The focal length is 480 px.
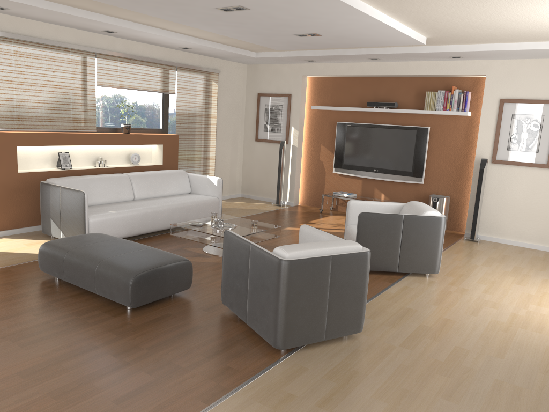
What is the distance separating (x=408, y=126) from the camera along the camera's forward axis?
294 inches

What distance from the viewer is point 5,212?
5566 mm

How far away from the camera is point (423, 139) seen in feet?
24.1

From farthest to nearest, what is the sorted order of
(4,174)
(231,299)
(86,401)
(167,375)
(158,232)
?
(158,232) → (4,174) → (231,299) → (167,375) → (86,401)

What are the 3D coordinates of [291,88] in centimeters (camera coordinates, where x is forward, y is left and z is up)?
(841, -31, 207)

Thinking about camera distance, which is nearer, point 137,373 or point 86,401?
point 86,401

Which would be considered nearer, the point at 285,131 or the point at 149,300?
the point at 149,300

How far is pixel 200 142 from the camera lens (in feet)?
26.8

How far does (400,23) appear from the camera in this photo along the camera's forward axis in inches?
195

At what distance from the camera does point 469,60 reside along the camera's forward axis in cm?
670

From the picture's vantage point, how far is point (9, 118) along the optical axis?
553 cm

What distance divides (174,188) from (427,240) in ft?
12.0

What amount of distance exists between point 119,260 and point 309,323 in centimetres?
164

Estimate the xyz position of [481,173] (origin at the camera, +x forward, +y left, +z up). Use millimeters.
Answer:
(6562, -2860, 448)

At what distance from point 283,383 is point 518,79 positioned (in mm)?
5543

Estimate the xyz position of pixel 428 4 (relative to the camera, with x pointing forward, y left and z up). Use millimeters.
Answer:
(4136, -1336, 1756)

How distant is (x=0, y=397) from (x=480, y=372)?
9.30ft

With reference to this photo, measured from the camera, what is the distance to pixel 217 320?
3.62m

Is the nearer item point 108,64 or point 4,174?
point 4,174

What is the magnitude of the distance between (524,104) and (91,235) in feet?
18.5

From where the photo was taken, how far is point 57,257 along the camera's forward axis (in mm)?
4063

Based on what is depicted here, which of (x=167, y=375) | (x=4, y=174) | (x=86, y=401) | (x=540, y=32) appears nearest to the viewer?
(x=86, y=401)

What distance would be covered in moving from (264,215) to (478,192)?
10.4 feet
